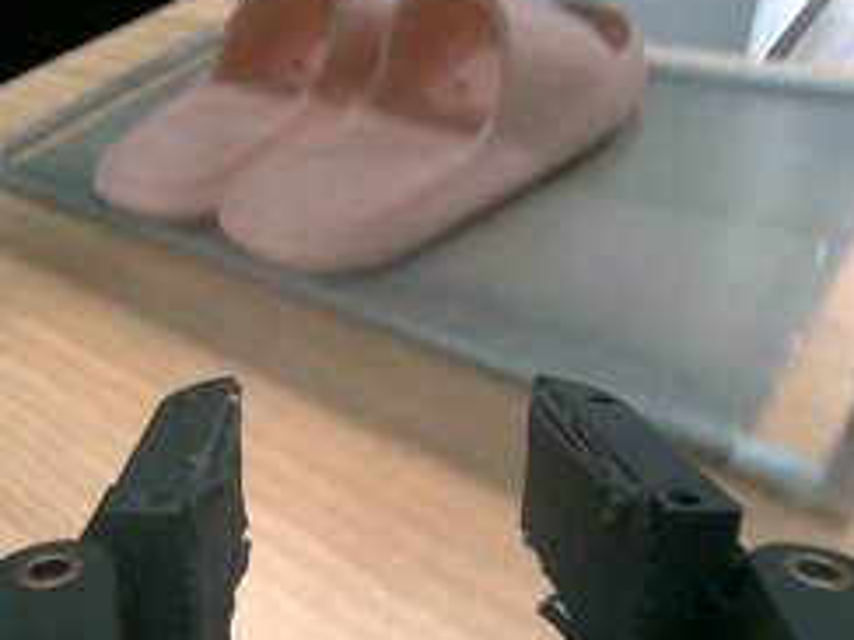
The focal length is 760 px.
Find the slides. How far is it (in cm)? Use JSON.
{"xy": [369, 110], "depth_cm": 37.5}
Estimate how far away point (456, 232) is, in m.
0.340
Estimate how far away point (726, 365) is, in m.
0.259
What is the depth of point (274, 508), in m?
0.249
